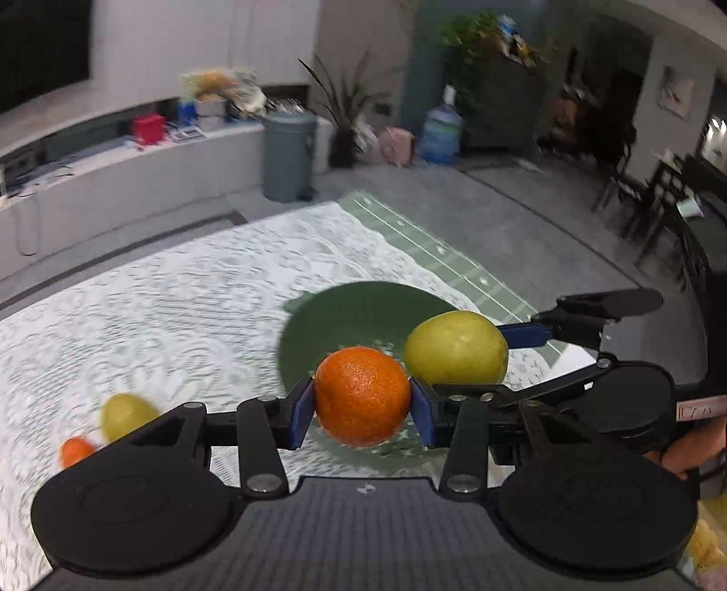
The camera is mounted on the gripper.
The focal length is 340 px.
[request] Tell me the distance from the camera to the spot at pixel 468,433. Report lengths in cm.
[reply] 8.2 cm
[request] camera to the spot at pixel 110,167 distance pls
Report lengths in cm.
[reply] 102.9 cm
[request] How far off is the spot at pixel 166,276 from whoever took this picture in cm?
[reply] 43.4 cm
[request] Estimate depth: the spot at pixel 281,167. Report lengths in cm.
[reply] 141.2 cm
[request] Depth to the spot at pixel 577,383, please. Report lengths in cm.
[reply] 13.2 cm
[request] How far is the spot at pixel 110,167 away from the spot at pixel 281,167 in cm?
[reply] 78.5 cm
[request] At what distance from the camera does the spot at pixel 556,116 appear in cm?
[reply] 364.7 cm
